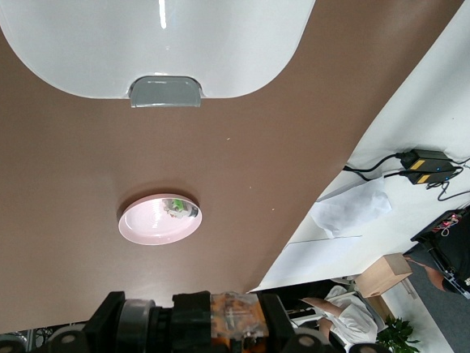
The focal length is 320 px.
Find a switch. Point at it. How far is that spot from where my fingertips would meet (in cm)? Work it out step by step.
Where the fingertips would meet: pixel (193, 317), depth ≈ 16.4 cm
Switch: pixel (165, 92), depth ≈ 27.9 cm
Ahead = object depth - fingertip depth = 27.9 - 16.4 = 11.5 cm
Right of the fingertips ≈ -3.2 cm
Down from the fingertips ≈ -15.6 cm
Total distance = sqrt(ahead^2 + right^2 + down^2) = sqrt(11.5^2 + (-3.2)^2 + (-15.6)^2) = 19.6 cm
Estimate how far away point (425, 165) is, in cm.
74.6
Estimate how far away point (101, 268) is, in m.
0.83
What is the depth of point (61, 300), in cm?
93.7
